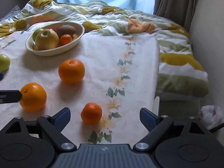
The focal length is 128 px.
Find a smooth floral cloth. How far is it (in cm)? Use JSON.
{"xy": [138, 55], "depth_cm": 33.0}
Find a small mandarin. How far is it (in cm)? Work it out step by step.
Location: (91, 113)
Opposite edges: (82, 109), (100, 119)
Size in the image = √((100 − 82)² + (119 − 109)²) = 21 px
Actual size ≈ 3.3 cm
Depth = focal length × actual size / size in the image = 128 × 3.3 / 21 = 20.1 cm
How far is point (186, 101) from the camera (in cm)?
43.8
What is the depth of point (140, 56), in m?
0.324
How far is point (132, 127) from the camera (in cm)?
19.3
